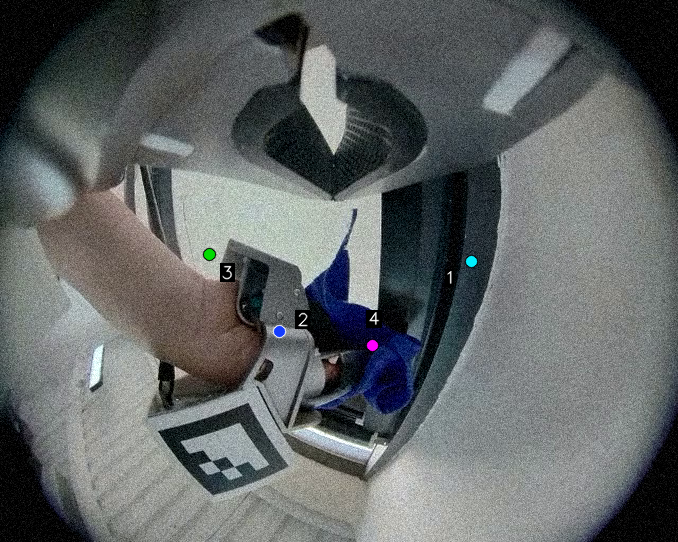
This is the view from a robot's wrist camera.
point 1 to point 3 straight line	56.5 centimeters.
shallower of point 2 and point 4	Point 2.
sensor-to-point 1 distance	10.1 centimeters.
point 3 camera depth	39.9 centimeters.
